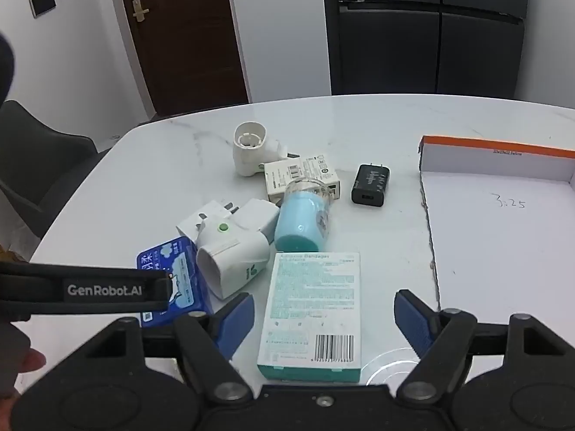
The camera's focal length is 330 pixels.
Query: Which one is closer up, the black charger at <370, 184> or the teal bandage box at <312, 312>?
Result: the teal bandage box
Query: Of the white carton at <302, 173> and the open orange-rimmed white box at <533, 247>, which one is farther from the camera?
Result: the white carton
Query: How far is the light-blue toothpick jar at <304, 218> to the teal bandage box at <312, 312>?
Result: about 85 millimeters
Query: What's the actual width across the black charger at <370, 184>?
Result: about 34 millimeters
